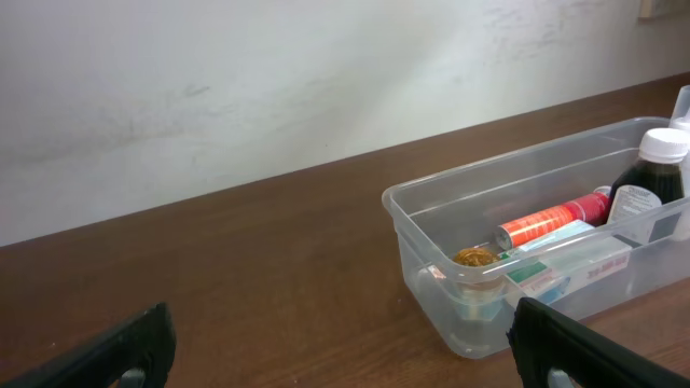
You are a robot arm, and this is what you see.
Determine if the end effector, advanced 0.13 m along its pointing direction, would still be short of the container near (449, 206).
yes
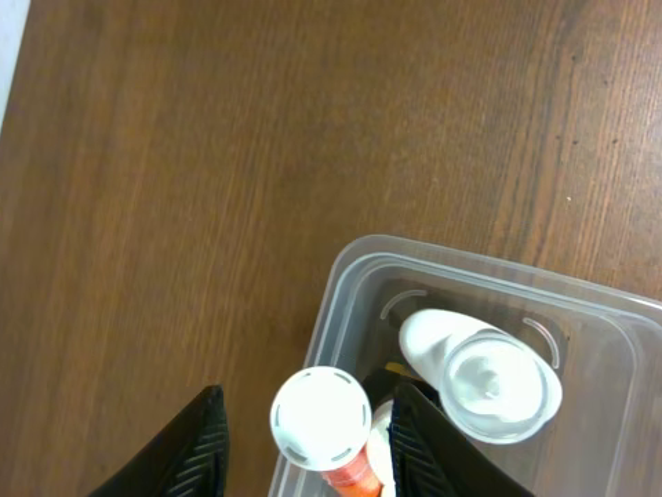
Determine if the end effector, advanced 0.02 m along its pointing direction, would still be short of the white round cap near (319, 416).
yes
